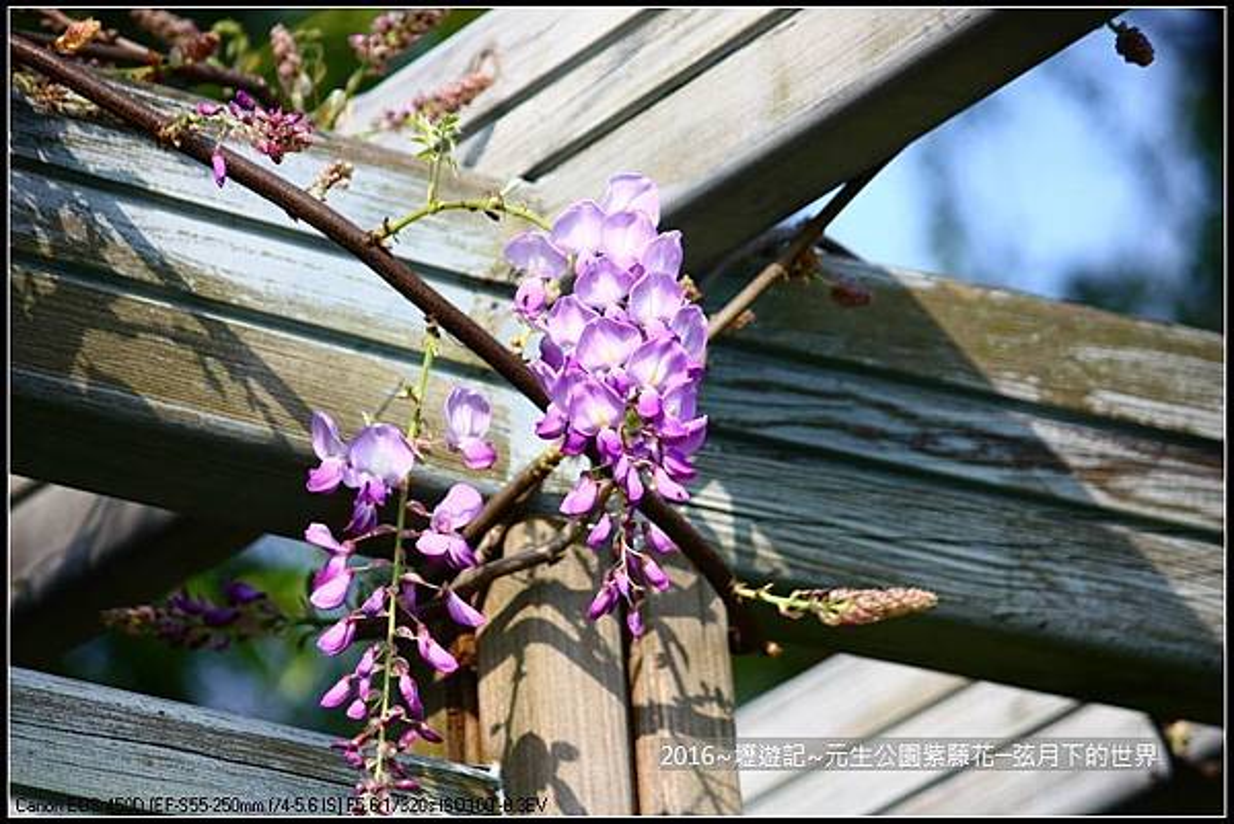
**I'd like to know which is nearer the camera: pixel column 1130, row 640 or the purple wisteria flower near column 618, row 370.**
the purple wisteria flower near column 618, row 370

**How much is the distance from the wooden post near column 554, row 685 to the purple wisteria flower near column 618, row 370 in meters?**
0.20m

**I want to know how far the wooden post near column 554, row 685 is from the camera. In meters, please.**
1.27m

